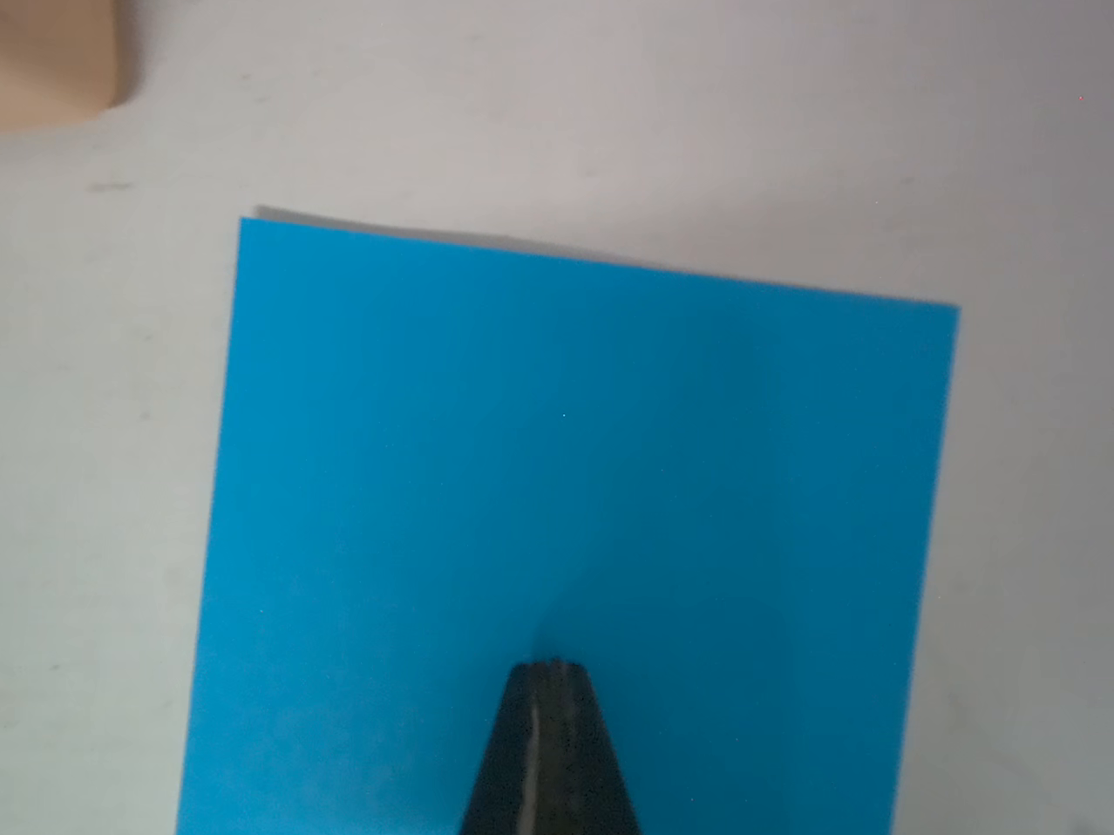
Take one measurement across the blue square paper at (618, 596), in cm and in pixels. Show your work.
True size ≈ 11.1 cm
Endpoints: (209, 553), (914, 628)
Apparent size = √((914 − 209)² + (628 − 553)²) = 709 px
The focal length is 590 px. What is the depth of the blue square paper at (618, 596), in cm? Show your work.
Distance = focal length × true size / apparent size = 590 × 11.1 / 709 = 9.2 cm
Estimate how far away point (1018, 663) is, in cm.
8.8
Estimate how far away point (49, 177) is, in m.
0.098
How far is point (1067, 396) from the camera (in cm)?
8.7
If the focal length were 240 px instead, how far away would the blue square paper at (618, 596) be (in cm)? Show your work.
Distance = focal length × true size / apparent size = 240 × 11.1 / 709 = 3.8 cm
